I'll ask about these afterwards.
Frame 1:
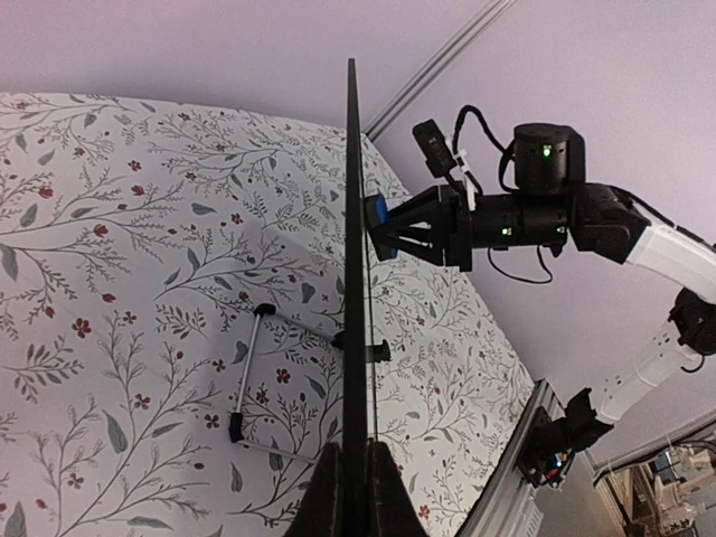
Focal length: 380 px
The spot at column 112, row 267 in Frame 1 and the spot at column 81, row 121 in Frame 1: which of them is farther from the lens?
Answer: The spot at column 81, row 121 in Frame 1.
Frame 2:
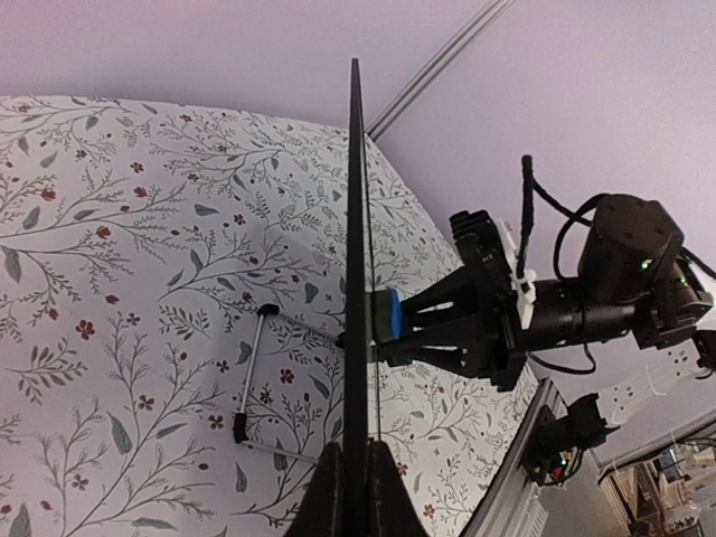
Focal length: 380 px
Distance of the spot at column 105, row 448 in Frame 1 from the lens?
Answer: 22 centimetres.
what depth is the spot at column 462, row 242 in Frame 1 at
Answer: 37 centimetres.
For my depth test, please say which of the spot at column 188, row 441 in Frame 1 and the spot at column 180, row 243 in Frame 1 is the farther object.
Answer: The spot at column 180, row 243 in Frame 1.
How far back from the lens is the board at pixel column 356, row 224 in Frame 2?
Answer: 14 centimetres.
